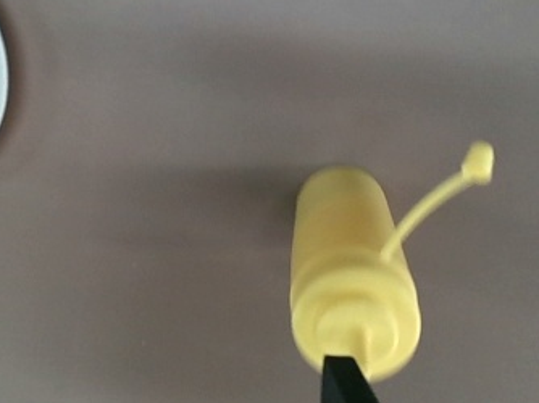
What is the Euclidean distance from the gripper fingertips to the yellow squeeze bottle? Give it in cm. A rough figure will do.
16

